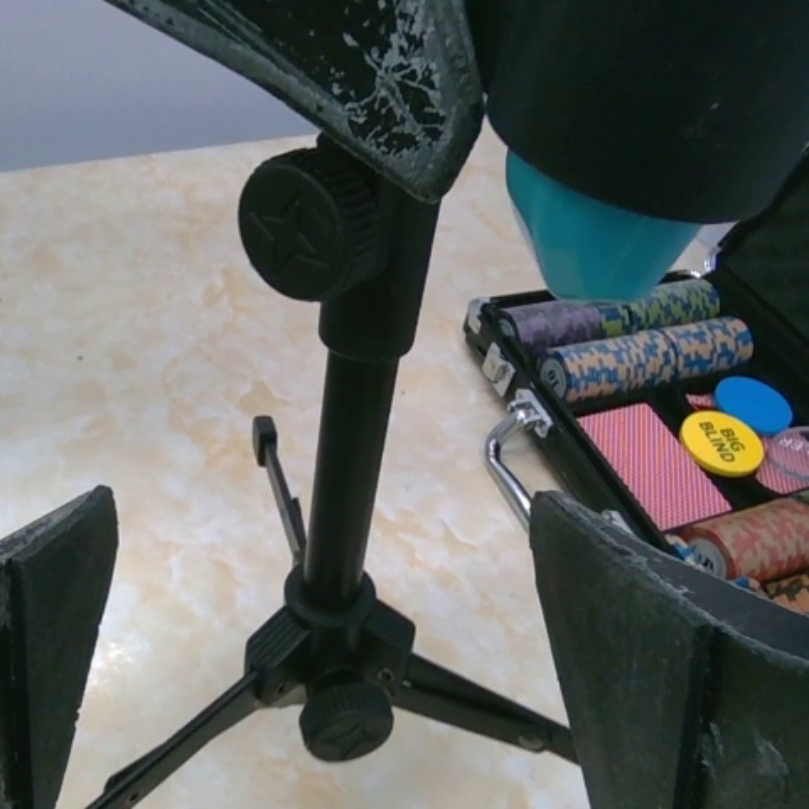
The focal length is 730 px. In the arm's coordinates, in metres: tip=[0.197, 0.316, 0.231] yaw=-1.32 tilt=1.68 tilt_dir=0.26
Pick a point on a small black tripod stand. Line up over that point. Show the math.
Small black tripod stand: pixel (339, 231)
Spot straight below the gripper: (323, 509)
Gap right in the image: about -0.005 m (as if seen from straight overhead; perspective puts the point's pixel right of the landing spot)
Gap up in the image: about -0.001 m
Image right, in the arm's axes = (cos(yaw), sin(yaw)) = (cos(-1.32), sin(-1.32)) = (0.248, -0.969)
Image up, in the arm's axes = (-sin(yaw), cos(yaw)) = (0.969, 0.248)
Move = gap right * image right + gap up * image up = -0.005 * (0.248, -0.969) + (-0.001) * (0.969, 0.248) = (-0.002, 0.005) m
New position = tip + move = (0.197, 0.316) + (-0.002, 0.005) = (0.195, 0.321) m
Length of the move = sqrt((-0.002)^2 + 0.005^2) = 0.005 m
Already lined up (within 0.02 m)? 0.005 < 0.02, so yes
